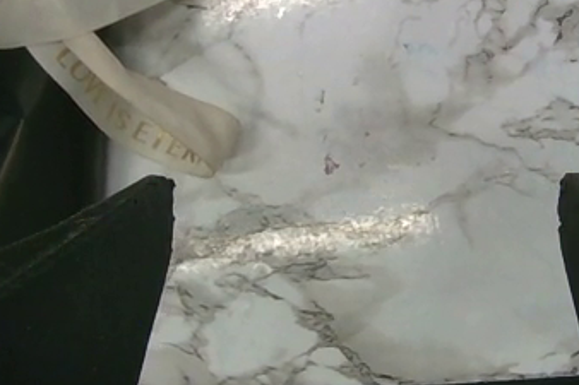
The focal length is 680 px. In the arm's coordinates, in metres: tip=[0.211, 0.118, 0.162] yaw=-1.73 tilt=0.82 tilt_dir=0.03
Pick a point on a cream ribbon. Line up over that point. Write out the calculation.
Cream ribbon: pixel (52, 5)
Where the gripper would land: (444, 124)
Offset right in the image ≈ -0.148 m
Offset up in the image ≈ 0.051 m
Image right, in the arm's axes = (cos(yaw), sin(yaw)) = (cos(-1.73), sin(-1.73)) = (-0.159, -0.987)
Image up, in the arm's axes = (-sin(yaw), cos(yaw)) = (0.987, -0.159)
Move = offset right × image right + offset up × image up = -0.148 × (-0.159, -0.987) + 0.051 × (0.987, -0.159) = (0.074, 0.138) m
Goal = tip + move = (0.211, 0.118) + (0.074, 0.138) = (0.285, 0.256) m
Distance to move = √(0.074² + 0.138²) = 0.157 m
Lined up already (within 0.02 m)? 0.157 ≥ 0.02, so no
